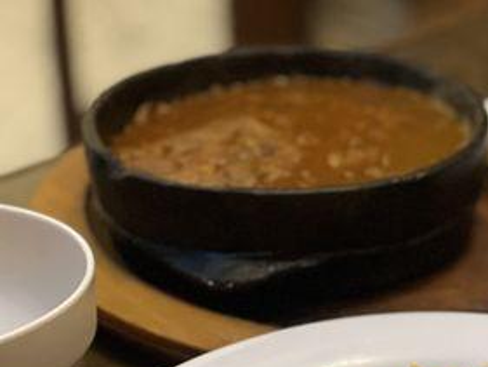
Say the depth of the black stone bowl @ (282,218). No need to be exact.
34 in.
What's the depth of the round wooden tray @ (480,279) in this frame? No need to be exact.
37 in.
Estimate the true distance between the round wooden tray @ (480,279) and the black stone bowl @ (282,218). No need to be exact.
4 in.
Quick one: depth of the spot at (351,277)? No need to be exact.
35 in.
how far away is the spot at (214,150) from the camera in this shot
No need to be exact.
37 in.
In this picture, how far from the camera is the spot at (282,301)? No need to be exact.
35 in.
